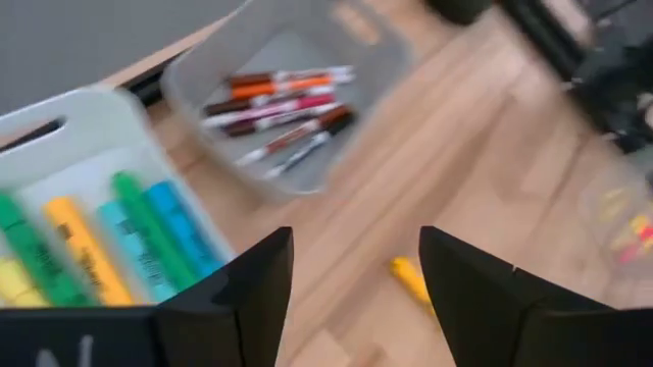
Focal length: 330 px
Question: Tell me the sideways offset of the grey bin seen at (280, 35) relative to the end effector. (Unit: millimeters) Format: JSON Count right as positive.
Answer: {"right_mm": -64}

Question: Give me the range from the camera to the grey bin. (Unit: millimeters) Format: JSON
Answer: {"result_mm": 354}

Question: fingertips to the yellow marker seen at (62, 212), forward component along the gripper's pointing direction only? (Unit: millimeters) Format: JSON
Answer: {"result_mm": 115}

Question: Tell me whether the grey bin is above or below the gripper axis in the wrist view, and how far. (Unit: millimeters) Format: JSON Use signs: + is down.
Answer: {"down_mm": -88}

